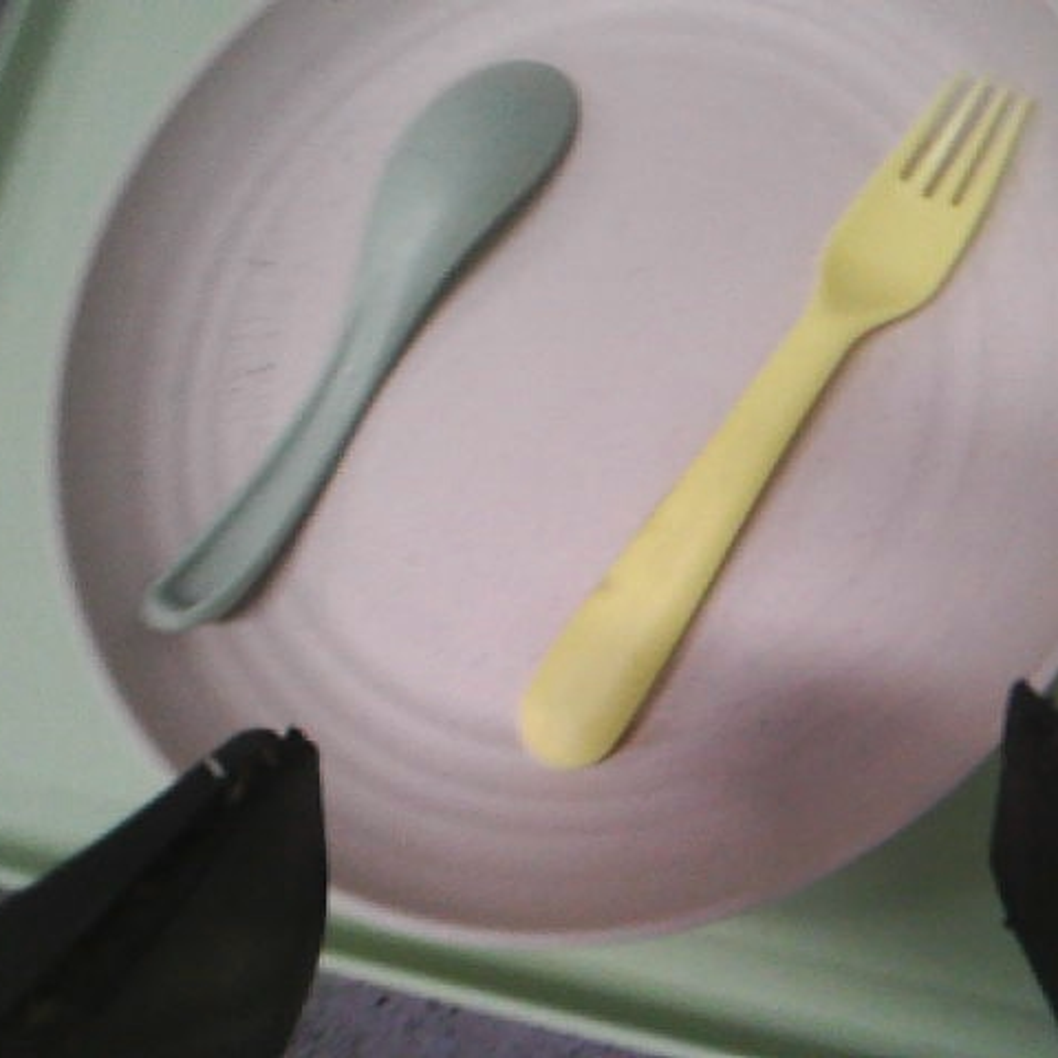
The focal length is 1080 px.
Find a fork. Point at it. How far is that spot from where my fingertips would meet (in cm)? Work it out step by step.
Where the fingertips would meet: pixel (657, 801), depth ≈ 11.7 cm
Fork: pixel (781, 422), depth ≈ 22.2 cm
Ahead = object depth − fingertip depth = 22.2 − 11.7 = 10.5 cm
Right of the fingertips ≈ 2.8 cm
Down from the fingertips ≈ -4.9 cm
Straight-line distance = √(ahead² + right² + down²) = √(10.5² + 2.8² + (-4.9)²) = 11.9 cm
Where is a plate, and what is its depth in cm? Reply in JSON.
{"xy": [594, 814], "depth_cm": 21.3}
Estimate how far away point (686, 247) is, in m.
0.243
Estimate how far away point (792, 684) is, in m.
0.217
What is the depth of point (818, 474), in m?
0.226
